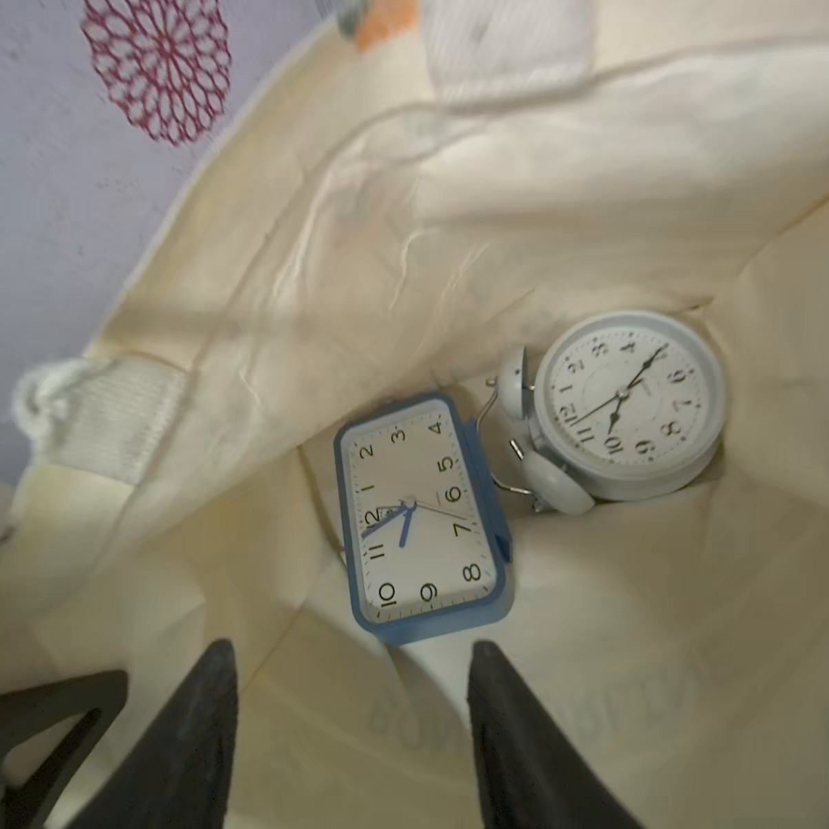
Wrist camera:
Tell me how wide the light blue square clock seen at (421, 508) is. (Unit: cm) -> 10.6 centimeters
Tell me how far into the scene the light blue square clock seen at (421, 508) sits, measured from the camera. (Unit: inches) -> 12.4 inches
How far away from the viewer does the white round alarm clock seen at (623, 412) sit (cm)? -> 29.2 centimeters
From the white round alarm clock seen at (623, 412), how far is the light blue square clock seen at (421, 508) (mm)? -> 140 millimeters
